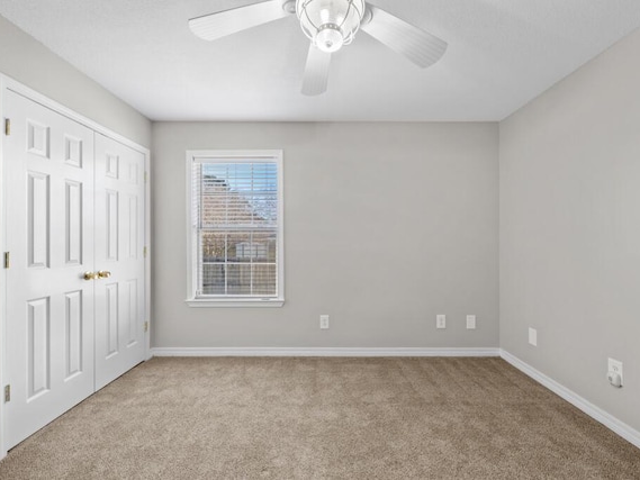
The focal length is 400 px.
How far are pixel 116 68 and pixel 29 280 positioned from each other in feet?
4.92

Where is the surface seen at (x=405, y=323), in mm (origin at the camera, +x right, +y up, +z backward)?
(843, -820, -3893)

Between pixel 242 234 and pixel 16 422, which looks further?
pixel 242 234

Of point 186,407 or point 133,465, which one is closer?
point 133,465

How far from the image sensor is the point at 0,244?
2075 millimetres

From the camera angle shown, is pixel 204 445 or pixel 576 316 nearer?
pixel 204 445

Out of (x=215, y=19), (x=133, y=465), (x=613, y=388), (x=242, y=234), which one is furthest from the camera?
(x=242, y=234)

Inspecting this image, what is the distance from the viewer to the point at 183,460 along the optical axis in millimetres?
2062

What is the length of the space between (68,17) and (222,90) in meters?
1.13

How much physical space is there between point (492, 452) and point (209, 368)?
2366mm

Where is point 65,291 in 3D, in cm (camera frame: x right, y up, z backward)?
(-167, -34, -260)

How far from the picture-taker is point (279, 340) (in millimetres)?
3895

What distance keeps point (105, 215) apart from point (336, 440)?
7.73ft

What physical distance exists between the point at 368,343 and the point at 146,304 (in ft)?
7.11

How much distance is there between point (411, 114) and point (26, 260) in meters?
3.16

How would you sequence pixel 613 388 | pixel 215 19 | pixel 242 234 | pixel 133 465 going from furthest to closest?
pixel 242 234
pixel 613 388
pixel 133 465
pixel 215 19

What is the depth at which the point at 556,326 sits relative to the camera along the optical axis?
2968mm

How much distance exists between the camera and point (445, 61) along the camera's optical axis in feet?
8.51

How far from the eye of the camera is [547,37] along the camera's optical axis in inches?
90.0

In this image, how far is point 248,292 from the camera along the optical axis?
13.0 feet

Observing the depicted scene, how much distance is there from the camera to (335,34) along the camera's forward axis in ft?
4.96

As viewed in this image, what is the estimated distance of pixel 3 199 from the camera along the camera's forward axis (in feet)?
6.88

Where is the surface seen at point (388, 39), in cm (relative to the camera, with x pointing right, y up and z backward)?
(31, 90, -178)
